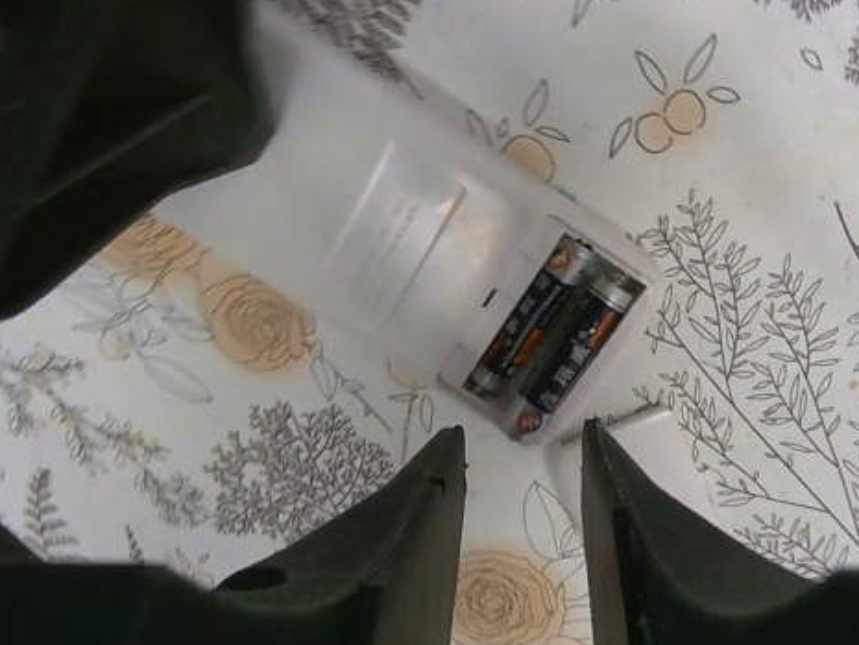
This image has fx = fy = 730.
Measured left/right from the fingertips, the battery at (571, 259) sits 1 cm to the right.
The along-axis distance from the fingertips to the battery at (571, 259) works out to 4 cm.
